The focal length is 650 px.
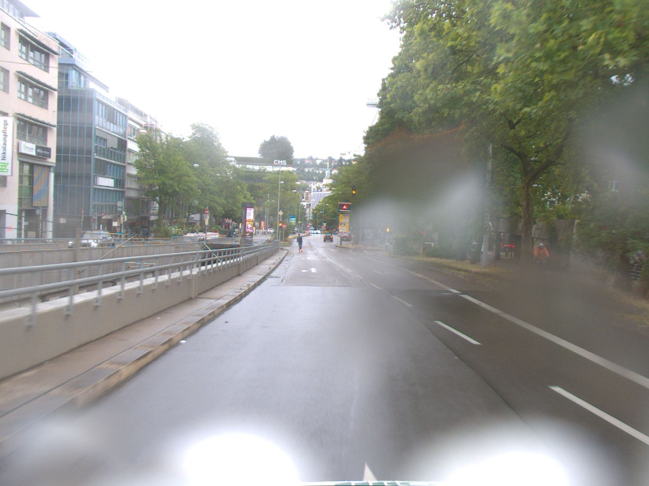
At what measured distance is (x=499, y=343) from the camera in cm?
1019

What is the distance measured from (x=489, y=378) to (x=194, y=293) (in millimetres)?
8922

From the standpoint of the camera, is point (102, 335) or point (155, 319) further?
point (155, 319)

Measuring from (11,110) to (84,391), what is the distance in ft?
165

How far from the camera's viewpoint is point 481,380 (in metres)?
7.29

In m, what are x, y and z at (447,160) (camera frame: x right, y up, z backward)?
(6.06, 3.86, -32.00)

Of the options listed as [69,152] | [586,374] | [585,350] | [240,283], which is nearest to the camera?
[586,374]

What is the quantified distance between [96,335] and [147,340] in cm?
65

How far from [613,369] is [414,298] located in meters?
9.94

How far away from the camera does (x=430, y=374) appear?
300 inches

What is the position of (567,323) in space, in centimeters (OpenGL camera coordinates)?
(486, -155, -1291)

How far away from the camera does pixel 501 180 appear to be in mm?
31072

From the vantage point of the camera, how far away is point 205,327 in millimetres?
11581

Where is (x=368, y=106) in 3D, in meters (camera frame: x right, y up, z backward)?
(2.25, 6.67, -33.39)

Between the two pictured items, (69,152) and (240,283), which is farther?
(69,152)

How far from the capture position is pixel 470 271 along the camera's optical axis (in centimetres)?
3271

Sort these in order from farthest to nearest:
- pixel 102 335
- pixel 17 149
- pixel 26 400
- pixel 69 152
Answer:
pixel 69 152, pixel 17 149, pixel 102 335, pixel 26 400

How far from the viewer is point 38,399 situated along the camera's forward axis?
5.73m

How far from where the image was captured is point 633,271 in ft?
52.8

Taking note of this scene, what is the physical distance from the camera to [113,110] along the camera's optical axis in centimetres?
7907

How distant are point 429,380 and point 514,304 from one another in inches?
410

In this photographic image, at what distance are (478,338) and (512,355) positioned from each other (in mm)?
1823

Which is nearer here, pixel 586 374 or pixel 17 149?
pixel 586 374
